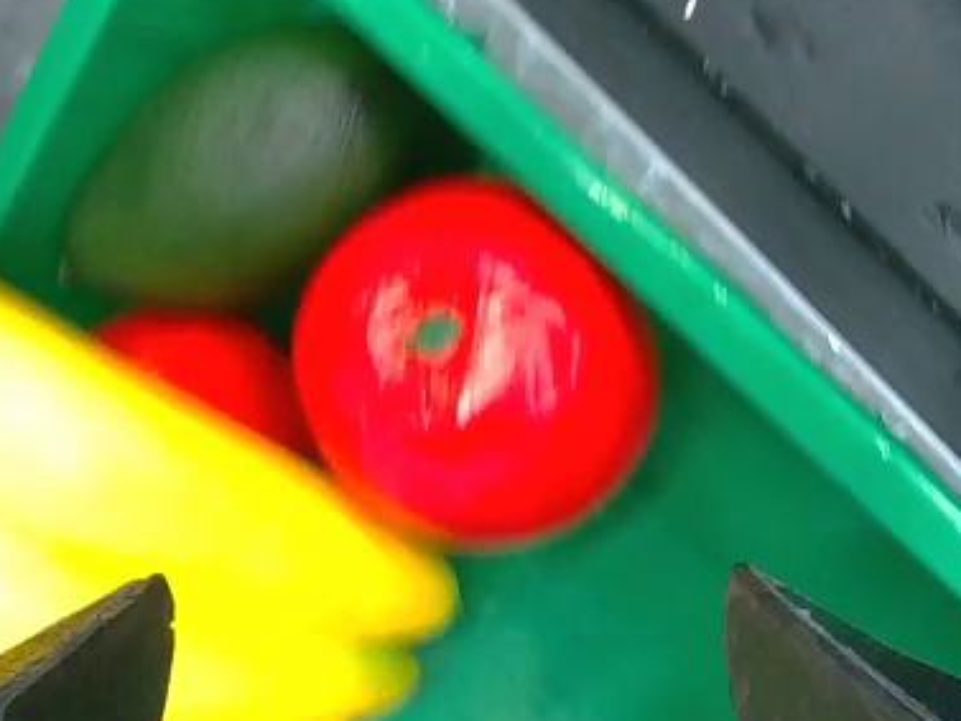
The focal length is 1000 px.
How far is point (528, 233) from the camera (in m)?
0.187
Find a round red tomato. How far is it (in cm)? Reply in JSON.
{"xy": [475, 357], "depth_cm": 18.5}
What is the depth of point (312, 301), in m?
0.201
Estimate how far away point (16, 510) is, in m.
0.196
